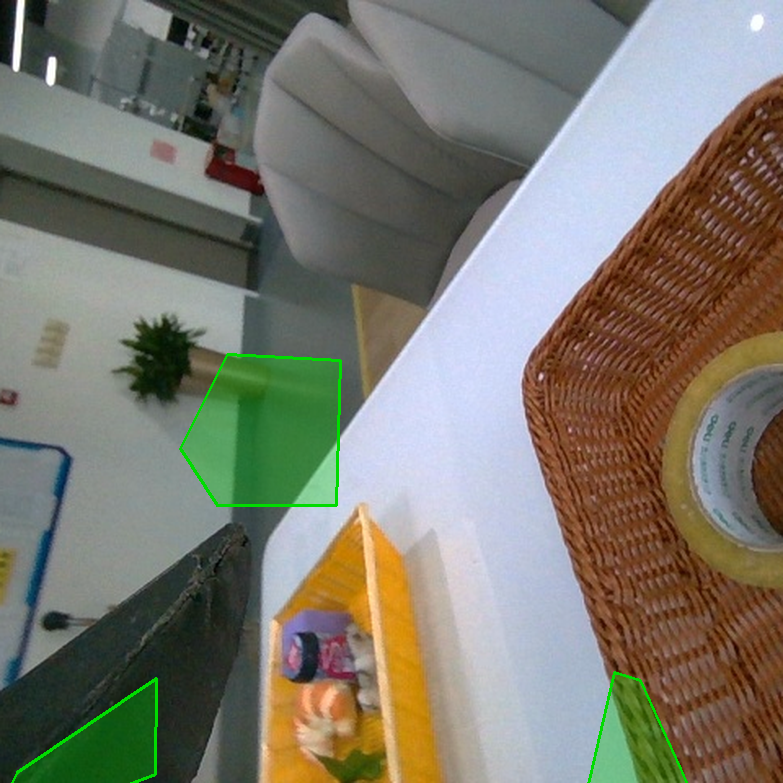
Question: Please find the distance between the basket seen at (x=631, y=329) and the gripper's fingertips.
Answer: 33.0 cm.

